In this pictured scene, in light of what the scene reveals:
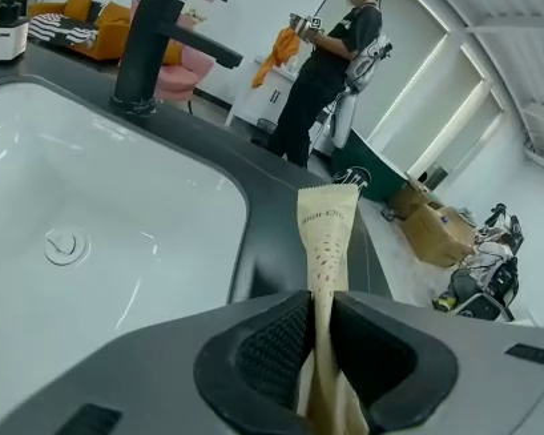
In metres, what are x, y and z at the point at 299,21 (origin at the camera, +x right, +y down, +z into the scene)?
(0.096, -1.103, 0.821)

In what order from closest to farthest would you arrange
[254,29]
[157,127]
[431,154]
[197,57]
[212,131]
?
[157,127] → [212,131] → [197,57] → [254,29] → [431,154]

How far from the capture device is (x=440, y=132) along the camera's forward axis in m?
2.31

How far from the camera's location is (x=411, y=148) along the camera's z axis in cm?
257.8

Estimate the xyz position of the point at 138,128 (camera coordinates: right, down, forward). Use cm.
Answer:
(-17.8, -10.8, 23.3)

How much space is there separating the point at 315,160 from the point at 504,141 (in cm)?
372.0

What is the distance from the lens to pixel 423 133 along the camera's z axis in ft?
7.80

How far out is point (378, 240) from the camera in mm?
1892

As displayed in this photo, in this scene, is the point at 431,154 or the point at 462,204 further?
the point at 462,204

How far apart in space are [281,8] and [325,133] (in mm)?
1682

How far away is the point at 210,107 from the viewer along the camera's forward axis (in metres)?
2.27

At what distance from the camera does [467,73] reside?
158.7cm

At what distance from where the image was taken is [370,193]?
241.9 cm

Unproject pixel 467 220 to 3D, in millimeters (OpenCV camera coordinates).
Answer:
(2451, 122, 1808)

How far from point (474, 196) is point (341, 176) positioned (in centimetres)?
346.3

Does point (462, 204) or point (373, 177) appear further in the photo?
point (462, 204)

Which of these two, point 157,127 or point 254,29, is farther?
point 254,29

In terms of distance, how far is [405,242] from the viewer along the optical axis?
6.951 feet

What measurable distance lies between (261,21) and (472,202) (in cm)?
499.1

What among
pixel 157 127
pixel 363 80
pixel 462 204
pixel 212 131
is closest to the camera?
pixel 157 127

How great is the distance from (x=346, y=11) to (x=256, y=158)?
2.76 m

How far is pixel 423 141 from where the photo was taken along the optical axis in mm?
2469

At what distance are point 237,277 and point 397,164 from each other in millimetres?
3475
